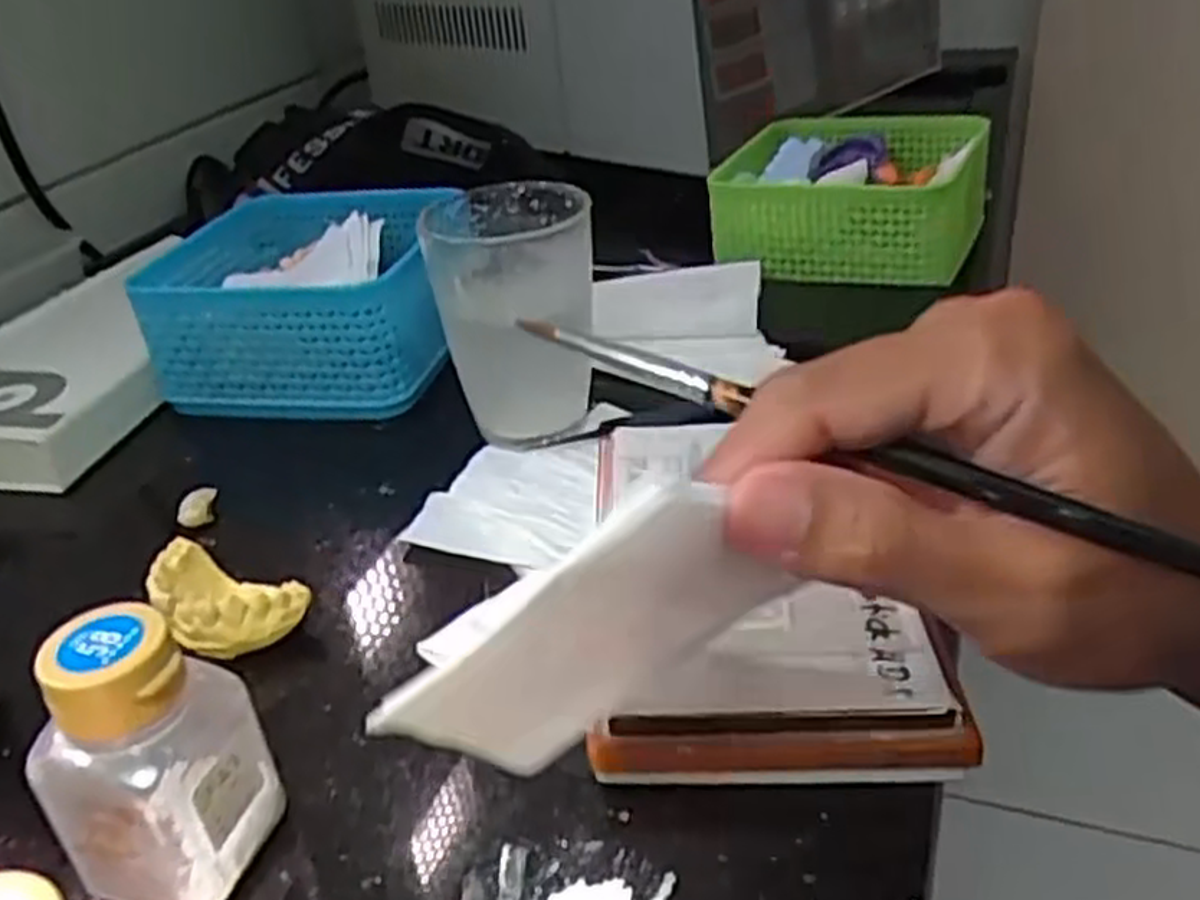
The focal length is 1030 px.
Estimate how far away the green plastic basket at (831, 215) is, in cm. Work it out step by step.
Edge pixels: (708, 201), (986, 201)
Physical span ≈ 15.8 cm
Span in pixels = 986 - 708 = 278 px
Depth = focal length × physical span / span in pixels = 1030 × 15.8 / 278 = 58.5 cm
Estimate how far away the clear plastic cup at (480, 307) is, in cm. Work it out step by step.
Edge pixels: (506, 182), (516, 445)
Physical span ≈ 10.6 cm
Span in pixels = √((516 - 506)² + (445 - 182)²) = 263 px
Depth = focal length × physical span / span in pixels = 1030 × 10.6 / 263 = 41.5 cm
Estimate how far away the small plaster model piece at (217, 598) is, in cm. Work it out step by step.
Edge pixels: (149, 567), (297, 625)
Physical span ≈ 5.2 cm
Span in pixels = √((297 - 149)² + (625 - 567)²) = 159 px
Depth = focal length × physical span / span in pixels = 1030 × 5.2 / 159 = 33.7 cm
